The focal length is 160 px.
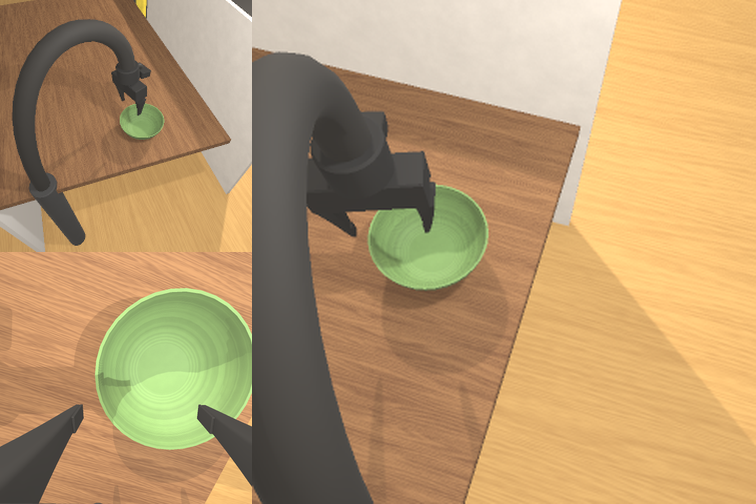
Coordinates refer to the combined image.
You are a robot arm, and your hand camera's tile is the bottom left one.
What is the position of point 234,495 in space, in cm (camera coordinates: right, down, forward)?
(73.4, 79.1, 109.9)

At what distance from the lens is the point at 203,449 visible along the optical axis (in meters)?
0.255

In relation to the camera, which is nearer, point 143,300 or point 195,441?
point 143,300

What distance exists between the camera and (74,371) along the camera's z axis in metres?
0.222

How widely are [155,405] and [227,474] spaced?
1.194 m

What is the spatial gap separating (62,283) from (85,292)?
29 mm

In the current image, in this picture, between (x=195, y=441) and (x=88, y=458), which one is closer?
(x=195, y=441)

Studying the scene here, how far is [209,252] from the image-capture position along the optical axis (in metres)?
0.198

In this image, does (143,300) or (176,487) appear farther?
(176,487)

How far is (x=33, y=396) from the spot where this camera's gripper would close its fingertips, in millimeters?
170

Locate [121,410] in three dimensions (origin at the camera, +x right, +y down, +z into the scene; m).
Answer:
(-0.005, 0.040, 0.201)

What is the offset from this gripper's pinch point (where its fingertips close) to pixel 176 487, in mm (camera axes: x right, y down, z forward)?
(71, 153, 137)

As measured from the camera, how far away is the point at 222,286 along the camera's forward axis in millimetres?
206

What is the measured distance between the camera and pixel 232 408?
0.188 meters

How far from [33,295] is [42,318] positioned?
2.7 cm

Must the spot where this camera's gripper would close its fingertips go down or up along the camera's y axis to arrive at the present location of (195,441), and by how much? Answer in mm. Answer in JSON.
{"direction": "down", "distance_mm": 47}

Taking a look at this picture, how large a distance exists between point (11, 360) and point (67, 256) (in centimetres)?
14.9

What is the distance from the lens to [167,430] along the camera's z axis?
0.208 m

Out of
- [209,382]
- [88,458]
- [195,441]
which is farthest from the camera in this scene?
[88,458]

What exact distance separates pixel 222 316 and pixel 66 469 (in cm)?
29.5

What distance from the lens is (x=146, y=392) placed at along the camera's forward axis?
8.92 inches

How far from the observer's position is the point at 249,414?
9.66 inches

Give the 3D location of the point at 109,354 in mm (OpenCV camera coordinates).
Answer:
(-18, -27, 185)

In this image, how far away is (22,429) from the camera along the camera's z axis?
0.236 meters

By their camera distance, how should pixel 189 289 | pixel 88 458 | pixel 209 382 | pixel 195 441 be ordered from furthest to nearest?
pixel 88 458 > pixel 209 382 > pixel 195 441 > pixel 189 289

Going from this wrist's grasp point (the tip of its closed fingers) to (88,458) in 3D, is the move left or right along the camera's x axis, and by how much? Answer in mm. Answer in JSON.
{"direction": "left", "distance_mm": 69}

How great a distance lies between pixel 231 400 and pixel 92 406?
0.584 feet
